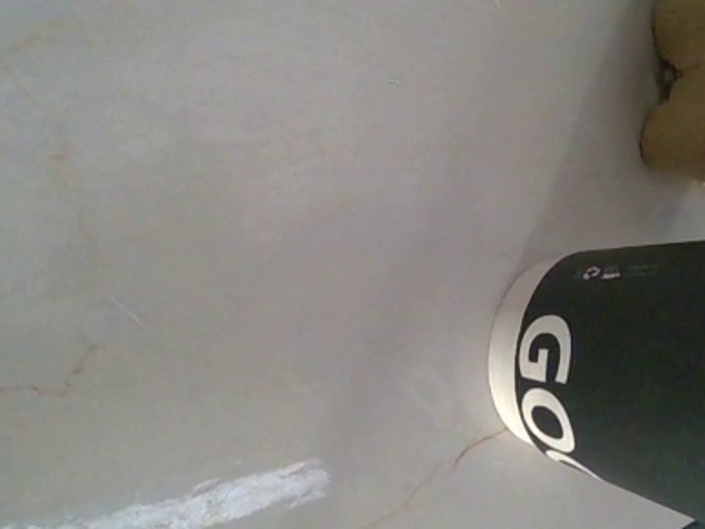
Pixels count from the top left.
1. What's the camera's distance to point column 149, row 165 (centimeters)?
14.7 centimeters or so.
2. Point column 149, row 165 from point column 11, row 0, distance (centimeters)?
Around 3.5 centimeters.
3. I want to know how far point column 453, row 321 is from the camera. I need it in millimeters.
It's about 196 millimeters away.
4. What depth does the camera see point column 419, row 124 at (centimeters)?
The camera is 18.7 centimeters from point column 419, row 124.
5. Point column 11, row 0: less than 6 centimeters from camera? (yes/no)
No
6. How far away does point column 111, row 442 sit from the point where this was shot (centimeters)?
About 14.4 centimeters from the camera.
